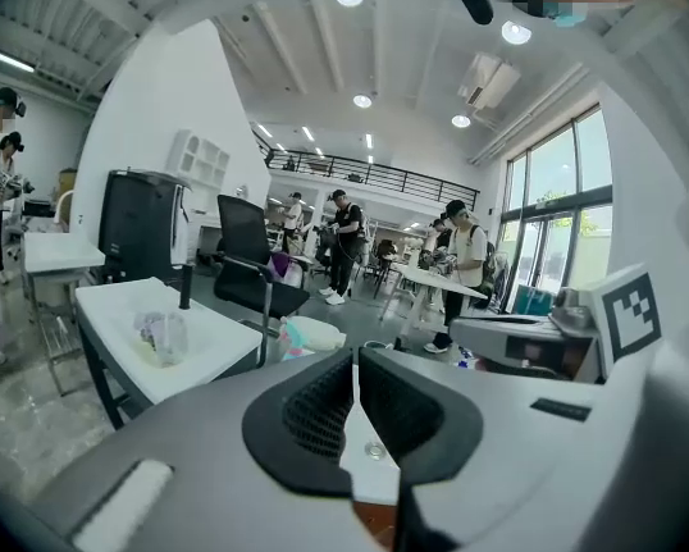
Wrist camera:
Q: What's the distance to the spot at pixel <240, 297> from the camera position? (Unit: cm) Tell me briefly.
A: From the lens, the spot at pixel <240, 297> is about 97.1 cm away.
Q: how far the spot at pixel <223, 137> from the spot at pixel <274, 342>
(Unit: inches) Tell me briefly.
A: Going straight from the spot at pixel <223, 137> to the spot at pixel <274, 342> covers 131.3 in.
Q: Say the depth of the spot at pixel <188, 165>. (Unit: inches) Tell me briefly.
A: Relative to the camera, the spot at pixel <188, 165> sits at a depth of 80.5 in.
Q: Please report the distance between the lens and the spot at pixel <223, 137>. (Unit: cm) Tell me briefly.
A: Looking through the camera, the spot at pixel <223, 137> is about 245.5 cm away.
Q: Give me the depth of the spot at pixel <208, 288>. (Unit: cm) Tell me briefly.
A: The spot at pixel <208, 288> appears at a camera distance of 193.2 cm.
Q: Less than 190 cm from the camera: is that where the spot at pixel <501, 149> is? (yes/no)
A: No.
